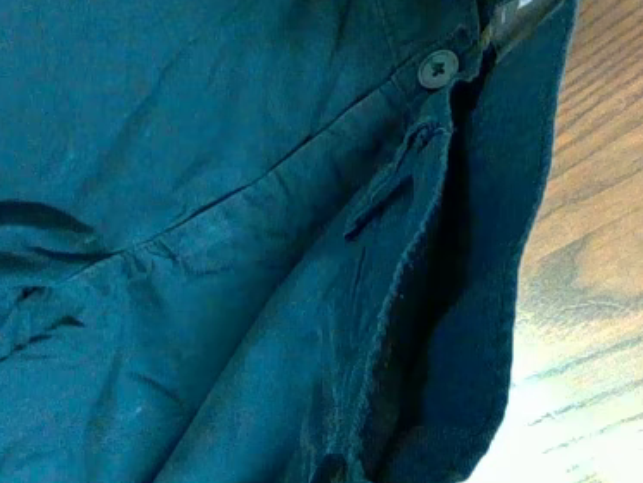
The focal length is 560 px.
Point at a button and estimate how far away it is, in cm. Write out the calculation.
Position in the image: (436, 66)
Opposite edges: (421, 85), (453, 54)
Span in pixels = √((453 − 421)² + (85 − 54)²) = 45 px
Actual span ≈ 2.0 cm
Depth = focal length × actual span / span in pixels = 560 × 2.0 / 45 = 24.9 cm
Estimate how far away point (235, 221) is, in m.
0.290
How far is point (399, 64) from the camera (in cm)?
26.6
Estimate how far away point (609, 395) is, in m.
0.272
